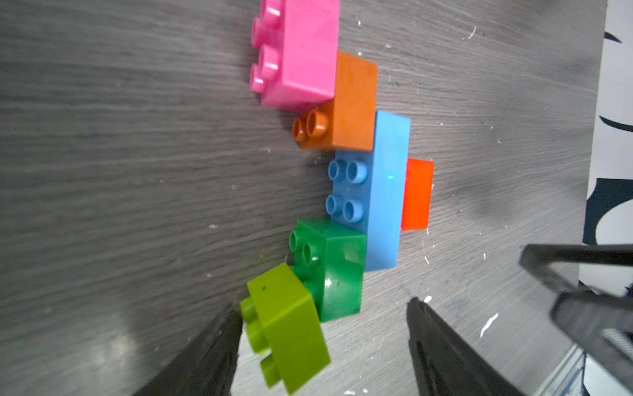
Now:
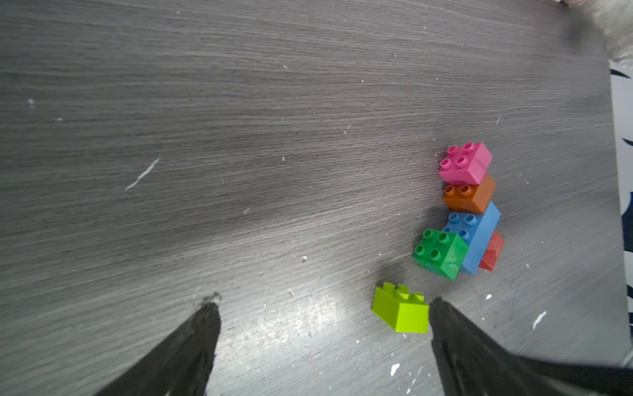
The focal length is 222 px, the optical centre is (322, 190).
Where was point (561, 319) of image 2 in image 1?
[513, 322]
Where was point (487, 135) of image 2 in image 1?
[453, 51]
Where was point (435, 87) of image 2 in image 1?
out of view
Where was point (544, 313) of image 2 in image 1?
[495, 316]
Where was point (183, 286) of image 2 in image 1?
out of view
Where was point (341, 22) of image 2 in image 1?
out of view
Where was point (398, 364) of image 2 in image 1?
out of view
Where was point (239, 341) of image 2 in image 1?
out of view
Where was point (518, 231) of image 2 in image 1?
[479, 208]
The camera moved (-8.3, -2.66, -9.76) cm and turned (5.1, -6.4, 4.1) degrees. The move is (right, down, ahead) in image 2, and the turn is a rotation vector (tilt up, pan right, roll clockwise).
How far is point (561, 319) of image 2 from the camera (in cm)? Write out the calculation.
In image 1: (513, 322)
Lens distortion: small, but non-square pixels can throw off triangulation
Depth ≈ 30.8 cm
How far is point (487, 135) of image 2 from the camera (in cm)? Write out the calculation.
In image 1: (453, 51)
Lens distortion: small, but non-square pixels can throw off triangulation
Depth ≈ 25.0 cm
